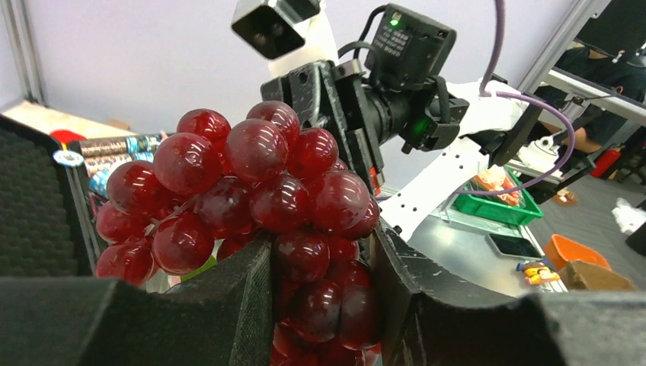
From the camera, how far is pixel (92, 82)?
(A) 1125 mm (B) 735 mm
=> B
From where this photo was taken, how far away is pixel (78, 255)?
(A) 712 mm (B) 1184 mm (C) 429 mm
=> C
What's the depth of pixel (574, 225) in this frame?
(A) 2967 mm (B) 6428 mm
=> A
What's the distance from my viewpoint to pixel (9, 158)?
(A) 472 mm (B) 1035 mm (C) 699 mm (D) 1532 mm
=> A
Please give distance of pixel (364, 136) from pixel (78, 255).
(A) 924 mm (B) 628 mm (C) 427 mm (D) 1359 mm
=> C
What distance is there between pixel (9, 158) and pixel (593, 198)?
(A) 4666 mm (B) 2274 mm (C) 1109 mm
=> A
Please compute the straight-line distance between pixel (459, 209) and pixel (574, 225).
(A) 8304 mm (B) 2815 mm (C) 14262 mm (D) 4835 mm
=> B
